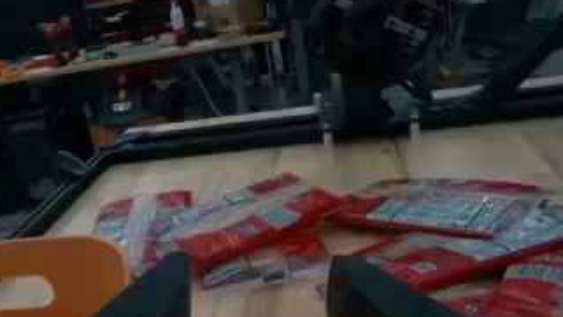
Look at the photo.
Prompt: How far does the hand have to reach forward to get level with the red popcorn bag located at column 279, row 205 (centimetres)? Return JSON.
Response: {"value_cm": 38.8}

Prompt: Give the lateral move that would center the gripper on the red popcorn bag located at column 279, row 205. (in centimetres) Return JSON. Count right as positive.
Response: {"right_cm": 4.7}

